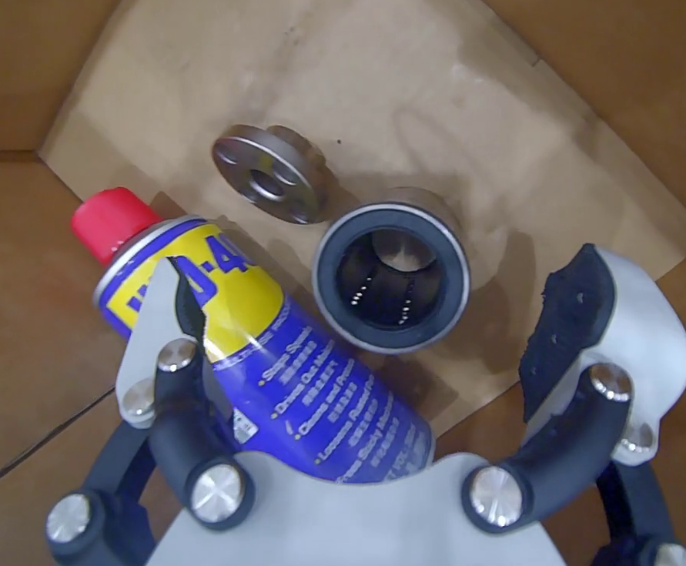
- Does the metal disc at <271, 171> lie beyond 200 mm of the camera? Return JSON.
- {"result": false}
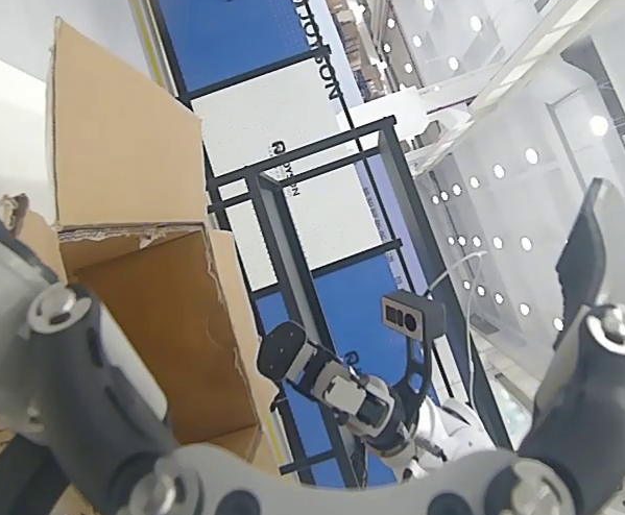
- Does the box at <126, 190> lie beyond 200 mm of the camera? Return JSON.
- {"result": true}
